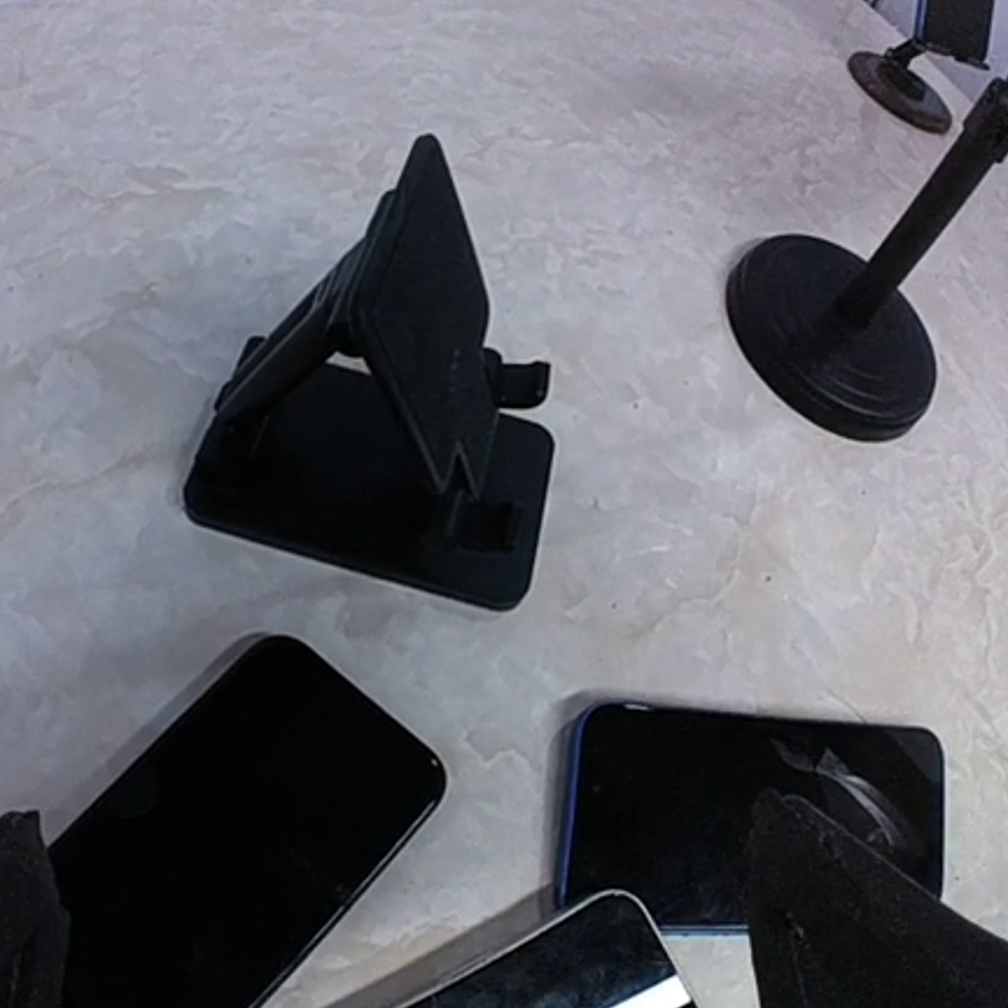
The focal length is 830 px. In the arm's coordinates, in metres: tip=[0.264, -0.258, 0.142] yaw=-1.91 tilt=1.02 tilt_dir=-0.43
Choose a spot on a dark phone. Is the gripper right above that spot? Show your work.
Dark phone: at (600, 960)
Spot straight below the gripper: (329, 890)
Offset right in the picture ≈ 0.074 m
Offset up in the picture ≈ -0.024 m
Picture right, in the arm's axes = (cos(yaw), sin(yaw)) = (cos(-1.91), sin(-1.91)) = (-0.333, -0.943)
Picture up, in the arm's axes = (-sin(yaw), cos(yaw)) = (0.943, -0.333)
Move = offset right × picture right + offset up × picture up = 0.074 × (-0.333, -0.943) + (-0.024) × (0.943, -0.333) = (-0.047, -0.062) m
New position = tip + move = (0.264, -0.258) + (-0.047, -0.062) = (0.217, -0.320) m
Length of the move = √((-0.047)² + (-0.062)²) = 0.078 m
Lined up (within 0.02 m)? 0.078 ≥ 0.02, so no
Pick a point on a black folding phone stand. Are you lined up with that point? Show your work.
Black folding phone stand: at (283, 453)
Spot straight below the gripper: (329, 890)
Offset right in the picture ≈ -0.018 m
Offset up in the picture ≈ 0.137 m
Picture right, in the arm's axes = (cos(yaw), sin(yaw)) = (cos(-1.91), sin(-1.91)) = (-0.333, -0.943)
Picture up, in the arm's axes = (-sin(yaw), cos(yaw)) = (0.943, -0.333)
Move = offset right × picture right + offset up × picture up = -0.018 × (-0.333, -0.943) + 0.137 × (0.943, -0.333) = (0.135, -0.029) m
New position = tip + move = (0.264, -0.258) + (0.135, -0.029) = (0.399, -0.287) m
Length of the move = √(0.135² + (-0.029)²) = 0.138 m
Lined up (within 0.02 m)? 0.138 ≥ 0.02, so no
